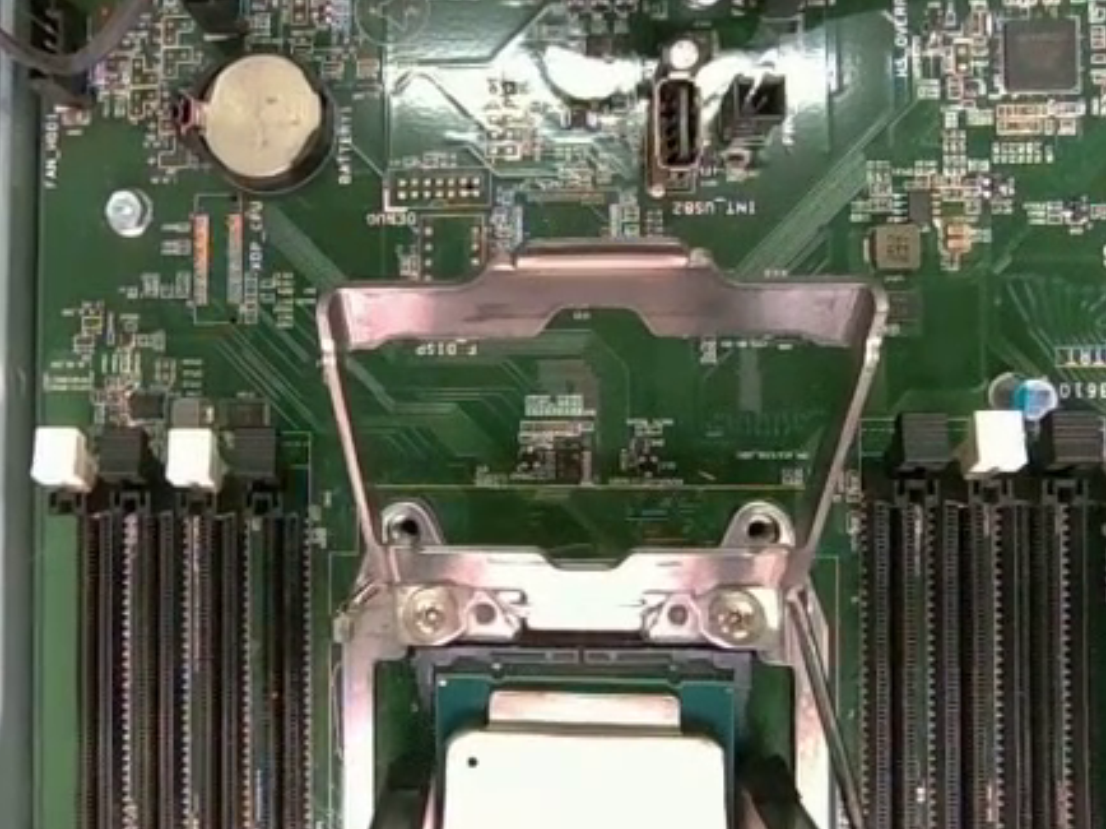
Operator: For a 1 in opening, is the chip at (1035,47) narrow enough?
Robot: yes
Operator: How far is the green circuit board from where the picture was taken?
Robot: about 6.2 in
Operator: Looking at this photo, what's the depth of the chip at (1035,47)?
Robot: about 6.1 in
